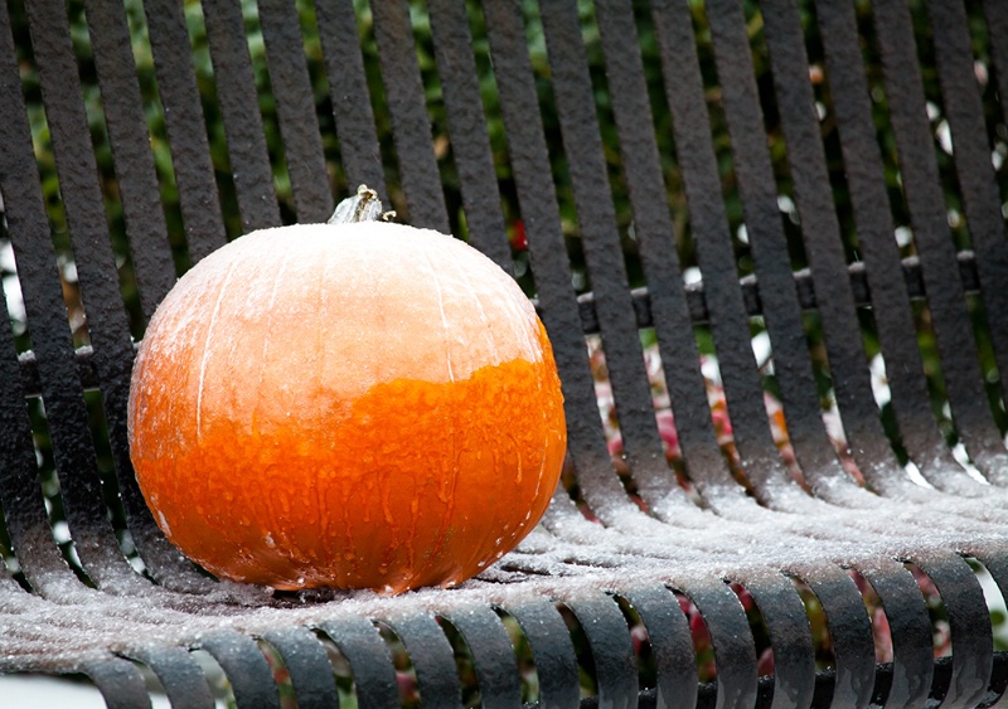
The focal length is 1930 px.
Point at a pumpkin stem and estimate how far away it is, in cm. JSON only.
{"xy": [360, 208], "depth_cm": 140.0}
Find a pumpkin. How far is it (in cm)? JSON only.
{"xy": [348, 409], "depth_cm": 126.6}
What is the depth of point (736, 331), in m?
1.668
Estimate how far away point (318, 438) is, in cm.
126.5
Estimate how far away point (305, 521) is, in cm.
128.1
